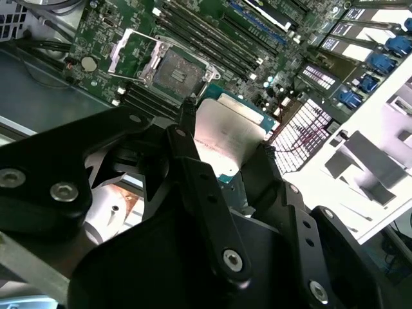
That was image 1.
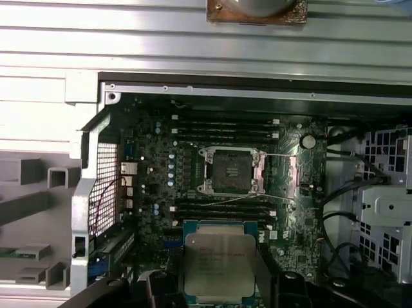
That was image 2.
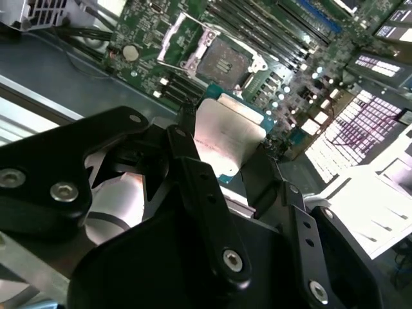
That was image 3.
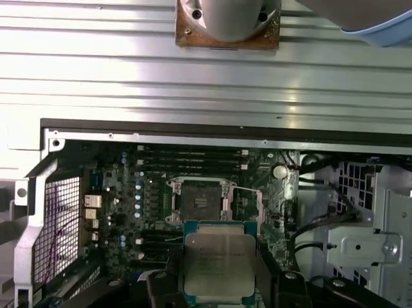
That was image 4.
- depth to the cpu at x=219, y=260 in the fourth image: 15.1 centimeters
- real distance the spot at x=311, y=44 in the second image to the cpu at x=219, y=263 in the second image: 38.8 centimeters
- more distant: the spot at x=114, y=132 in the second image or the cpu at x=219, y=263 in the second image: The spot at x=114, y=132 in the second image
